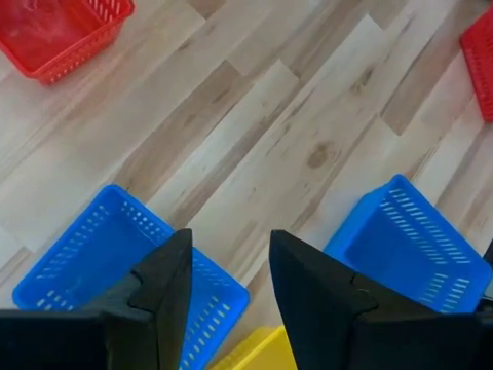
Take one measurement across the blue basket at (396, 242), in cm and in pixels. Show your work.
True span ≈ 15.2 cm
Edge pixels: (355, 208), (486, 287)
Span in pixels = sqrt((486 - 355)^2 + (287 - 208)^2) = 153 px
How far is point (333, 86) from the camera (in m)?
0.40
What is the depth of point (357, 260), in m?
0.38
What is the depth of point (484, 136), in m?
0.45
